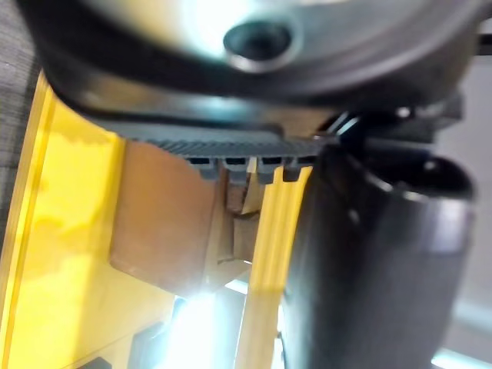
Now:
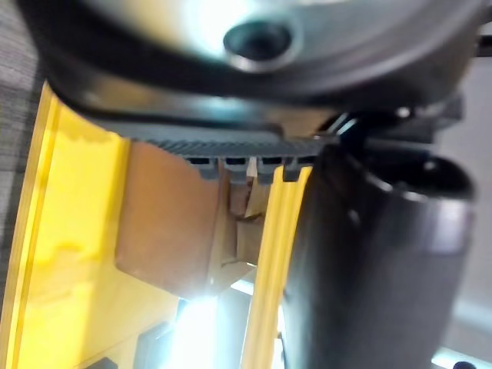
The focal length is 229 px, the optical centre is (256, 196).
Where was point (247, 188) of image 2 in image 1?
[245, 185]
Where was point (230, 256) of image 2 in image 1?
[226, 254]
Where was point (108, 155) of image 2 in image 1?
[103, 151]
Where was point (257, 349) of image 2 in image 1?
[251, 349]
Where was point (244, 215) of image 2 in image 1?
[241, 212]
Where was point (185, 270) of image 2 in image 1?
[181, 268]
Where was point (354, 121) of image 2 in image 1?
on the gripper
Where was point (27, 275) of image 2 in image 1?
[18, 272]
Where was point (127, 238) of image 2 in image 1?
[122, 236]
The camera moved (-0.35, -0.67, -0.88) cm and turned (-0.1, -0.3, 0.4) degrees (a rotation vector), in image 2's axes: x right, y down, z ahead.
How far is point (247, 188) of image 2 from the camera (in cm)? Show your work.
In image 1: (245, 185)
Lens distortion: small
Without the rotation = (245, 185) rotated by (0.1, 0.3, -0.4) degrees = (246, 185)
Parallax in y = 185 - 188 = -3 px, too small to triangulate
Depth: about 50.9 cm
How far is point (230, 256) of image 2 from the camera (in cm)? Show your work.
In image 1: (226, 254)
Lens distortion: small
Without the rotation = (226, 254) rotated by (0.1, 0.3, -0.4) degrees = (228, 254)
Parallax in x = 228 - 230 = -2 px, too small to triangulate
Depth: about 52.0 cm
